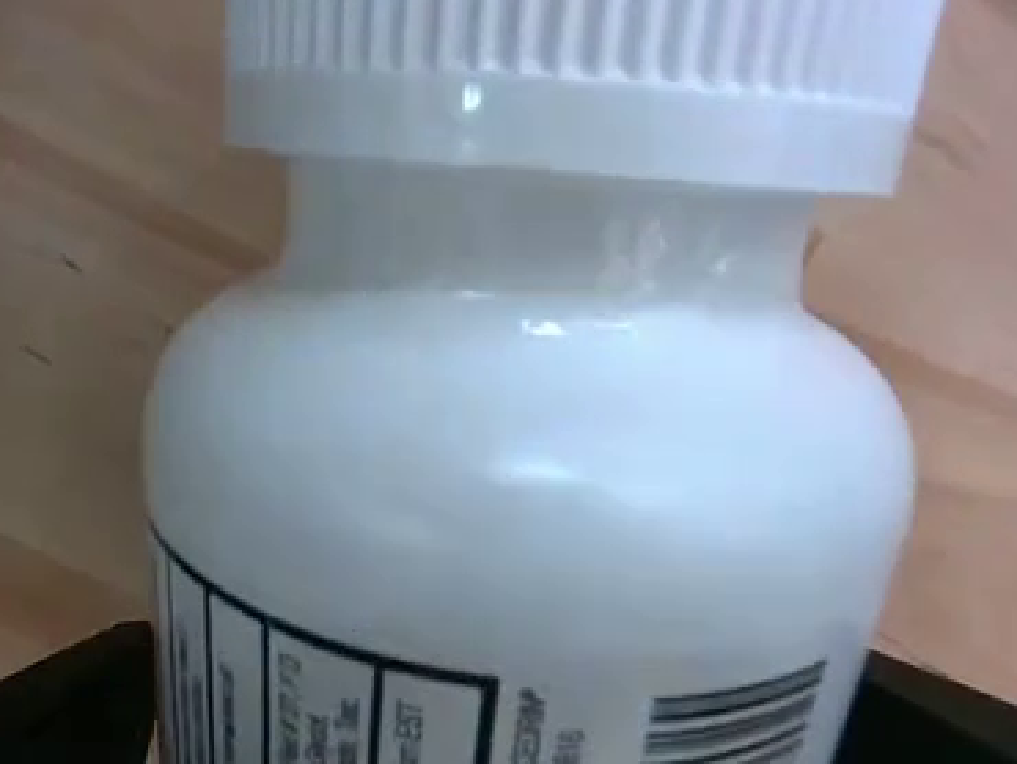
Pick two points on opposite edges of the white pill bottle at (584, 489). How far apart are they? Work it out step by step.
Real size ≈ 5.9 cm
Opposite edges: (147, 489), (911, 489)
Size in pixels = 911 - 147 = 764 px
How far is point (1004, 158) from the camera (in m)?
0.09
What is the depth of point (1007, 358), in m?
0.09
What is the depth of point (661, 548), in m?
0.06
